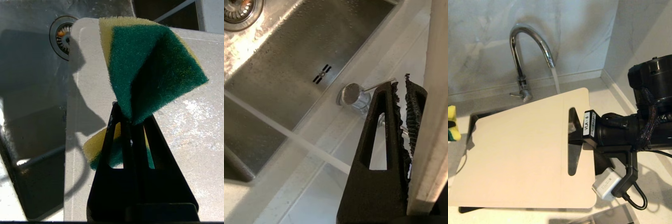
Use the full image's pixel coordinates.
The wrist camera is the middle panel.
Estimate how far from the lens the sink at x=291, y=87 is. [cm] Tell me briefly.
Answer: The camera is separated from the sink at x=291, y=87 by 54.8 cm.
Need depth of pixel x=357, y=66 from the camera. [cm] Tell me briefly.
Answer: Pixel x=357, y=66 sits 54.4 cm from the camera.
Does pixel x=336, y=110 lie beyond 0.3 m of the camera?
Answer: Yes.
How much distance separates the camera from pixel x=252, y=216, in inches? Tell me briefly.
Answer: The distance from the camera to pixel x=252, y=216 is 21.8 in.
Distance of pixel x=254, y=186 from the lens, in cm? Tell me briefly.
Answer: Pixel x=254, y=186 sits 50.1 cm from the camera.
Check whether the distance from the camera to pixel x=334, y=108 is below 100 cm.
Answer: Yes.
